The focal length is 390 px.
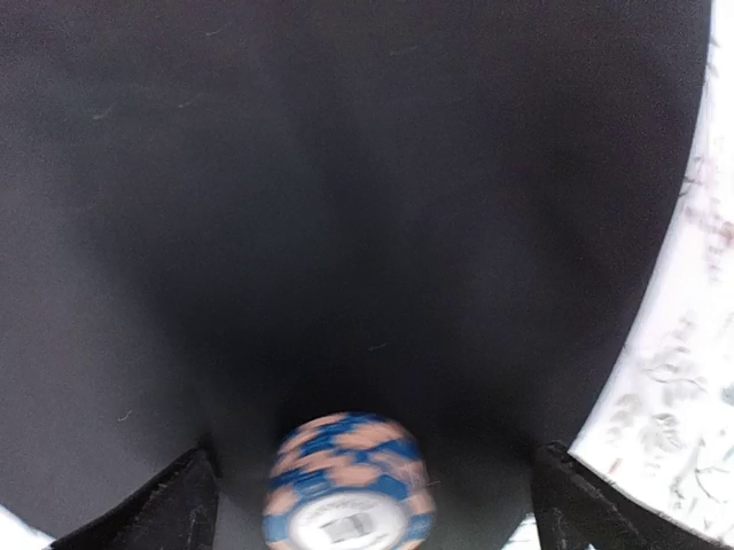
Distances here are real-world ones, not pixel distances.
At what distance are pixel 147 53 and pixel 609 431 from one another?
0.582ft

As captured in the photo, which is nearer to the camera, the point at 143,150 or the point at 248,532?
the point at 143,150

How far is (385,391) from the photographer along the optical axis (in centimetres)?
9.1

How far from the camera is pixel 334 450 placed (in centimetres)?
8.2

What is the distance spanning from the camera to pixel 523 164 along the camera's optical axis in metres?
0.081

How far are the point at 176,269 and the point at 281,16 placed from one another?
59mm

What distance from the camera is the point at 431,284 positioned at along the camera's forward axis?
0.283ft

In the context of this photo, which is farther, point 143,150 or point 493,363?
point 493,363

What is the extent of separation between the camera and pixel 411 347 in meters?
0.089

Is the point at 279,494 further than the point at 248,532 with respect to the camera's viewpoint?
No

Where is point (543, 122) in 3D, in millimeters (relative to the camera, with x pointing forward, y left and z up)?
(79, -40, 35)

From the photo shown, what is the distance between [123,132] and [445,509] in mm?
133

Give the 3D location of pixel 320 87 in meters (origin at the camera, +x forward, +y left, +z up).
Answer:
(0.074, 0.010, 0.038)

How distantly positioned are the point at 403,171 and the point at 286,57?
35 mm

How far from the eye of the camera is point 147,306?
80mm

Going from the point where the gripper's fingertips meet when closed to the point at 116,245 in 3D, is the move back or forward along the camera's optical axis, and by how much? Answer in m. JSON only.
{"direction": "back", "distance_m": 0.018}

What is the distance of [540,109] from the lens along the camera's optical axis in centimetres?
7.8

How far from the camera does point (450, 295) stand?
3.43 inches

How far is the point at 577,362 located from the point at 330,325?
6.7 cm

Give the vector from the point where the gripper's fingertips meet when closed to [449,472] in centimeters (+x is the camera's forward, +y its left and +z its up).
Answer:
(0.6, -2.1, -0.5)

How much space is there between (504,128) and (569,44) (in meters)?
0.030

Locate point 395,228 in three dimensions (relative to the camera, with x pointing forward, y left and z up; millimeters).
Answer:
(82, -6, 9)

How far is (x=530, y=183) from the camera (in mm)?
83

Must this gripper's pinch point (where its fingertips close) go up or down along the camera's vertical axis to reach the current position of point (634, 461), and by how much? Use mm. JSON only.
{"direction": "down", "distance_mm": 26}

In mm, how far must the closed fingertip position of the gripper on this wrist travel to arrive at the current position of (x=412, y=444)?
13
